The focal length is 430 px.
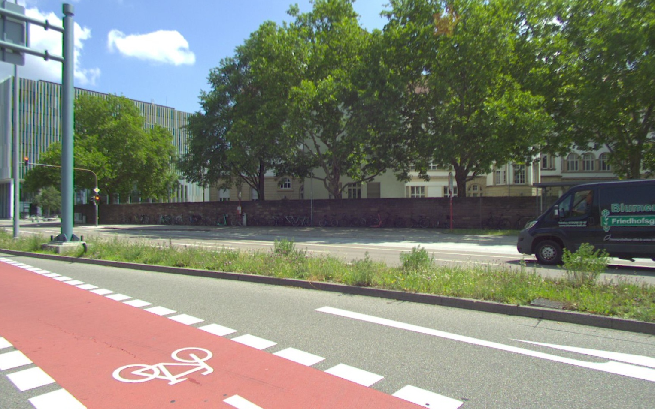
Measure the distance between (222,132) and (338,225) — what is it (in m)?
11.9

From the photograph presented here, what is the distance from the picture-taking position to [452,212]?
84.7ft

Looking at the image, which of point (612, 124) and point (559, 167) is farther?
point (559, 167)

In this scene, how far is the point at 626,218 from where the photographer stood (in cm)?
1034

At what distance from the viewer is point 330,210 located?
113 ft

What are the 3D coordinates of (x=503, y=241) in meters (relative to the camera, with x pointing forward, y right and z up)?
(19.06, 7.82, -1.60)

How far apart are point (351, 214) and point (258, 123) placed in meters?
9.82

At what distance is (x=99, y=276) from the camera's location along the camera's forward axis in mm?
9057

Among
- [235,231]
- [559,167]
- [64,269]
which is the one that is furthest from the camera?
[559,167]

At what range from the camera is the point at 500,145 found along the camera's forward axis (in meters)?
23.5

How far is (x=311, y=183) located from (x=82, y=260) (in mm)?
34343

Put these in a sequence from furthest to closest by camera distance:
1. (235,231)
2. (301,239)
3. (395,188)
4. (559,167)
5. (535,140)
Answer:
(559,167) > (395,188) > (235,231) > (301,239) > (535,140)

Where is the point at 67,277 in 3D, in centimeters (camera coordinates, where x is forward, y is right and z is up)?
(909, -552, -150)

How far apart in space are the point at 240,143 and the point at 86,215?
34.4 metres

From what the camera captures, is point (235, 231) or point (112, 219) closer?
point (235, 231)

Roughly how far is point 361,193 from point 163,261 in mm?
35319

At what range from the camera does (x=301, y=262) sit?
908cm

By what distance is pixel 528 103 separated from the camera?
2264cm

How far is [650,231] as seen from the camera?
10058 mm

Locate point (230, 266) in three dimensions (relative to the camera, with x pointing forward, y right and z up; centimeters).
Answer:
(898, -204, -127)

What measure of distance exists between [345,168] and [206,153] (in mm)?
15718

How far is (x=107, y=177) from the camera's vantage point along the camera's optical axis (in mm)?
47499
